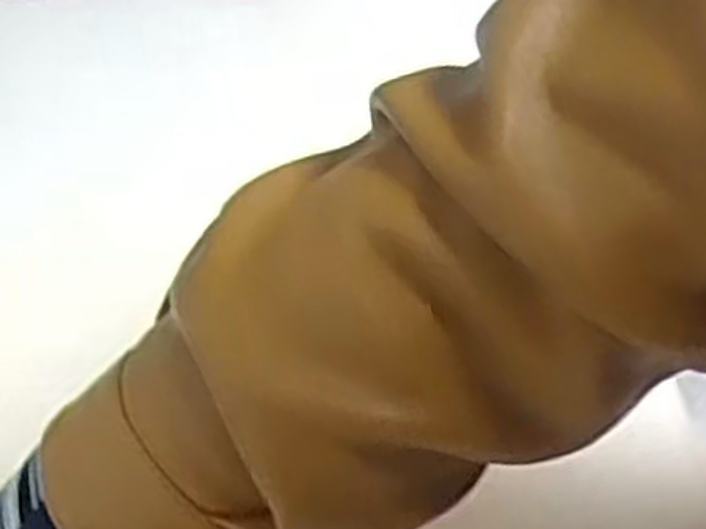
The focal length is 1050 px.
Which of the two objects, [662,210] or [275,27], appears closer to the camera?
[662,210]

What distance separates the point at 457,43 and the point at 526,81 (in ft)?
2.482

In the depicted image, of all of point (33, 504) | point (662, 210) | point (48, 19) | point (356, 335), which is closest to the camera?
point (662, 210)

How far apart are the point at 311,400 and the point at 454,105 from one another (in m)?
0.076

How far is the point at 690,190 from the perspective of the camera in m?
0.215

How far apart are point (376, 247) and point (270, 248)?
2.9cm

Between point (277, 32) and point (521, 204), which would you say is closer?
point (521, 204)

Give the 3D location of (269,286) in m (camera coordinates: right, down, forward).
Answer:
(-0.020, 0.005, 0.248)

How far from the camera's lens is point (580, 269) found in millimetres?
225

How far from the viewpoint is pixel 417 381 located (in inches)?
9.67

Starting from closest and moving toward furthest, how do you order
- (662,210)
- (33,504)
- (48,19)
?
(662,210) < (33,504) < (48,19)

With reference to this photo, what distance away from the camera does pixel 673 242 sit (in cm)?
22.0

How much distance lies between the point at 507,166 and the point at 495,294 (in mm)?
29

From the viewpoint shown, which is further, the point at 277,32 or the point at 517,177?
the point at 277,32

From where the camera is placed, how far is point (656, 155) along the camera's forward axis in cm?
21.5

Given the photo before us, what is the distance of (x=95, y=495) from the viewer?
280 millimetres

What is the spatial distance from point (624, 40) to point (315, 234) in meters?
0.083

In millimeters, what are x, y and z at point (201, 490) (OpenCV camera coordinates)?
(-38, 57, 267)

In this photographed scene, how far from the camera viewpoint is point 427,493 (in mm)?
272

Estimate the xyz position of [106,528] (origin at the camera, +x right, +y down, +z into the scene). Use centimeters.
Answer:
(-6.5, 6.9, 27.8)

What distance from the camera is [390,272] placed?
23.9 centimetres

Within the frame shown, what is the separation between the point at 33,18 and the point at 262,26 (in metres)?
0.193

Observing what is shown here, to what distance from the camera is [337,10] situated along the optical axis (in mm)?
925
